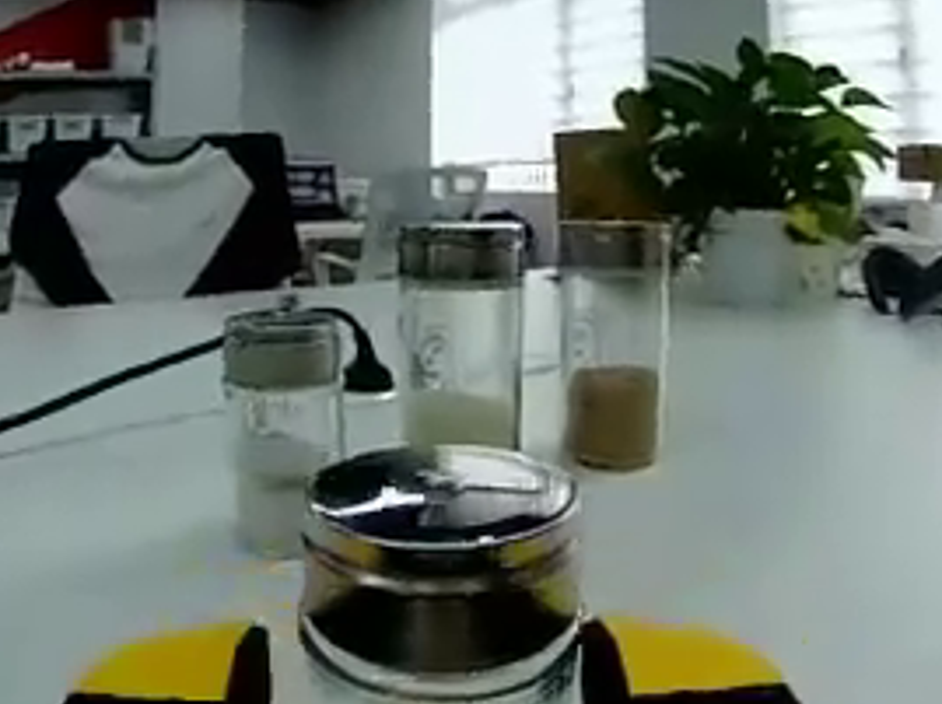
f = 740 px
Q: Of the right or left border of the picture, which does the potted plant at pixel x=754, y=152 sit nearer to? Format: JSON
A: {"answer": "right"}
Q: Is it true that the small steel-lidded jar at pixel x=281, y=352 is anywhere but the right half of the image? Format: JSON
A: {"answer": "yes"}
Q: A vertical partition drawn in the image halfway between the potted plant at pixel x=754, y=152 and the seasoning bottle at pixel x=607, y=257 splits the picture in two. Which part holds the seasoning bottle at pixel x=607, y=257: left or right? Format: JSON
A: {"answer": "left"}
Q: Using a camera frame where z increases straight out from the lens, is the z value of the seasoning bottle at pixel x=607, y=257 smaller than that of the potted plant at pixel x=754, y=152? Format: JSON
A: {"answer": "yes"}
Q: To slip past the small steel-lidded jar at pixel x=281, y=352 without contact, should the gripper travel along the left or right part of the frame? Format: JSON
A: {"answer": "right"}
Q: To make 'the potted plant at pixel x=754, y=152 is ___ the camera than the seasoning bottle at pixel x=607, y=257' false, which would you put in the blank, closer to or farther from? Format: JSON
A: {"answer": "closer to"}
